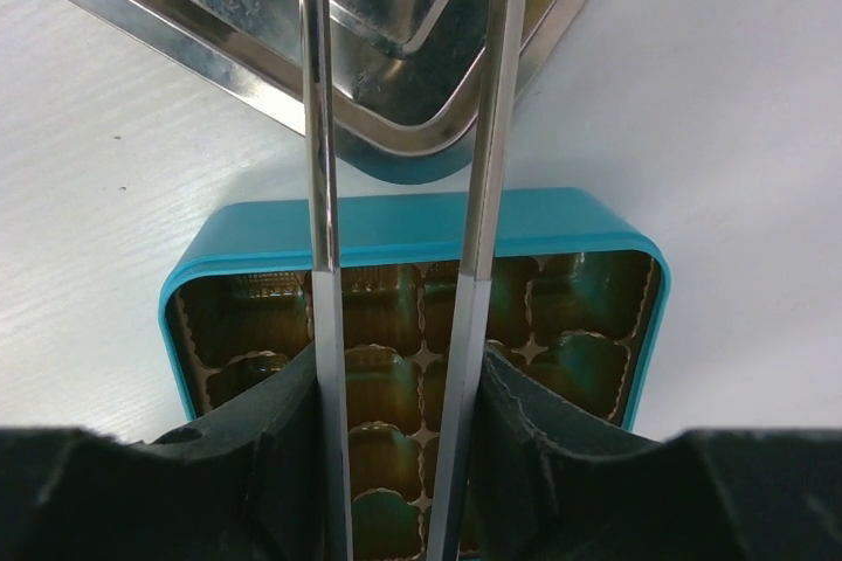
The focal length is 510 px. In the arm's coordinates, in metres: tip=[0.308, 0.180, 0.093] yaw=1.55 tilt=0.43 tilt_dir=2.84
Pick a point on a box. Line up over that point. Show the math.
Box: at (414, 228)
Where the gripper would land: (399, 339)
Offset right in the picture ≈ 0.011 m
Offset up in the picture ≈ 0.016 m
Picture right, in the arm's axes = (cos(yaw), sin(yaw)) = (cos(1.55), sin(1.55)) = (0.021, 1.000)
Picture up, in the arm's axes = (-sin(yaw), cos(yaw)) = (-1.000, 0.021)
Move = offset right · picture right + offset up · picture up = 0.011 · (0.021, 1.000) + 0.016 · (-1.000, 0.021) = (-0.016, 0.011) m
Goal = tip + move = (0.308, 0.180) + (-0.016, 0.011) = (0.292, 0.191) m
Distance to move = √((-0.016)² + 0.011²) = 0.019 m
Lined up already (within 0.02 m)? 0.019 < 0.02, so yes
